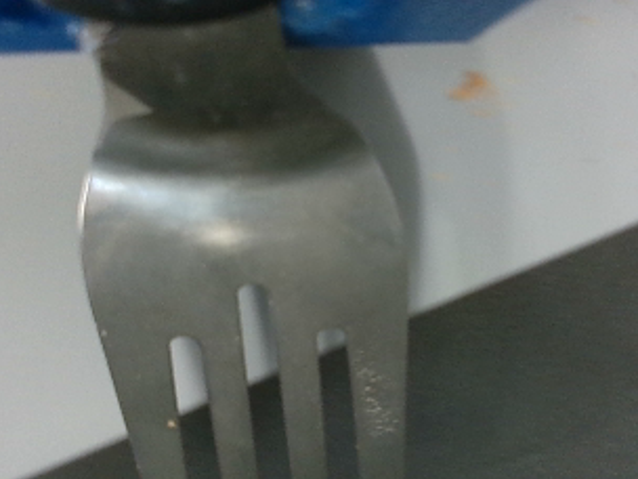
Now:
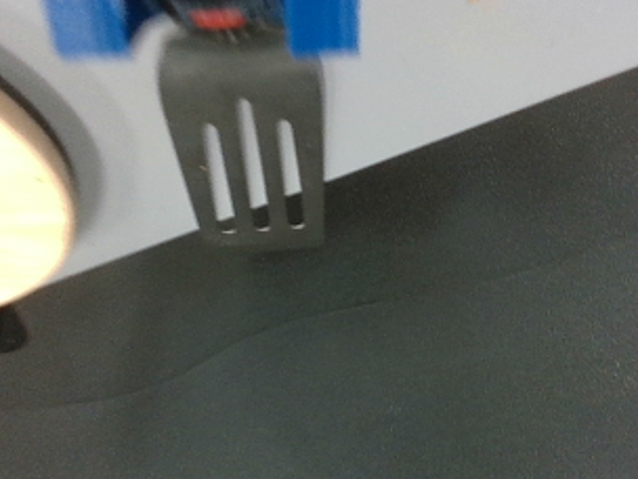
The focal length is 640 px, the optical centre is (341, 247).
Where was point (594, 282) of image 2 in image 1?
[623, 468]
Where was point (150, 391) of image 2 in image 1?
out of view
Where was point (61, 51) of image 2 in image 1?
out of view
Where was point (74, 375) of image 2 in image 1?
out of view
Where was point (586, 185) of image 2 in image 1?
[588, 335]
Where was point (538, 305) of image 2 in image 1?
out of view
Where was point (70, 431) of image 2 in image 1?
out of view
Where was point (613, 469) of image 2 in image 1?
out of view
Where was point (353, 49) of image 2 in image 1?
moved
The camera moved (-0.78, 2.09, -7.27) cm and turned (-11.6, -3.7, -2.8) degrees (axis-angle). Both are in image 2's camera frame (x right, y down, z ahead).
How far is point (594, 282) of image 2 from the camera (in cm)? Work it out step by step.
In image 1: (623, 468)
Lens distortion: small
With the camera's turn undone = (623, 468) rotated by (11.6, 3.7, 2.8) degrees = (650, 349)
Disparity in y = 349 - 282 = 67 px
Pixels from centre = 349 - 247 = 102 px
Depth = (focal length * move down - pixels from centre * move ahead) / disparity = (640 * 2.09 - 102 * (-7.27)) / 67 = (1337.6 - (-741.54)) / 67 = 2079.14 / 67 = 31.0 cm
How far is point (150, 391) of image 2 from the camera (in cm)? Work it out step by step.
In image 1: out of view, so can't triangulate
Depth by eye ≈ 39.0 cm
